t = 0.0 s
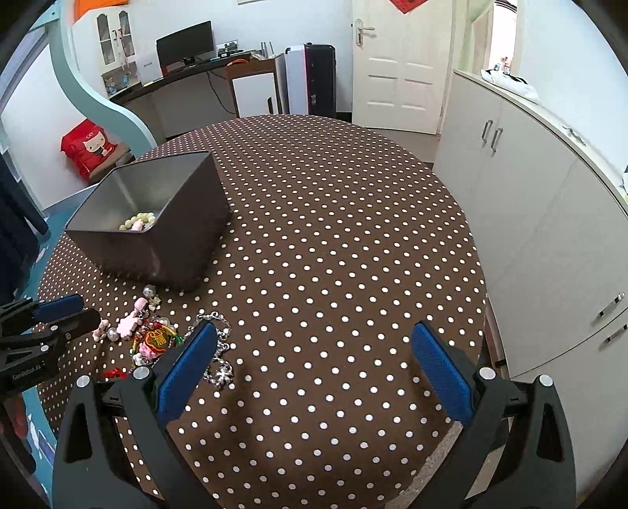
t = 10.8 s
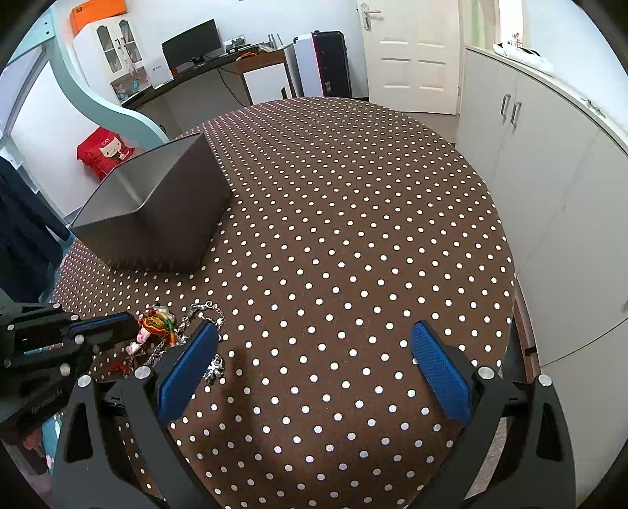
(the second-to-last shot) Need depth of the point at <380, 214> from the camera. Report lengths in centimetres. 21.2
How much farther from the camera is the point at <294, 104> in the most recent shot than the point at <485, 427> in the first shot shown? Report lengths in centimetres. 30.2
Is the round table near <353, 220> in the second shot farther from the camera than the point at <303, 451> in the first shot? yes
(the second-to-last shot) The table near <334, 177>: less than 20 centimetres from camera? no
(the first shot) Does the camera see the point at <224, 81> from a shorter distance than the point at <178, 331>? no
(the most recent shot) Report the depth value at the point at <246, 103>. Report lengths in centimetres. 183.8
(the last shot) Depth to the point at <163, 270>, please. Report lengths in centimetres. 17.4
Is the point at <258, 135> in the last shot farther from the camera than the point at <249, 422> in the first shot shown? yes
